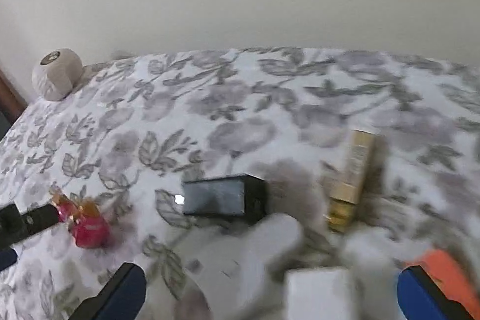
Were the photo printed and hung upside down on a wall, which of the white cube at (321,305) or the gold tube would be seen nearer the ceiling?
the white cube
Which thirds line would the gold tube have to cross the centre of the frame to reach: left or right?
left
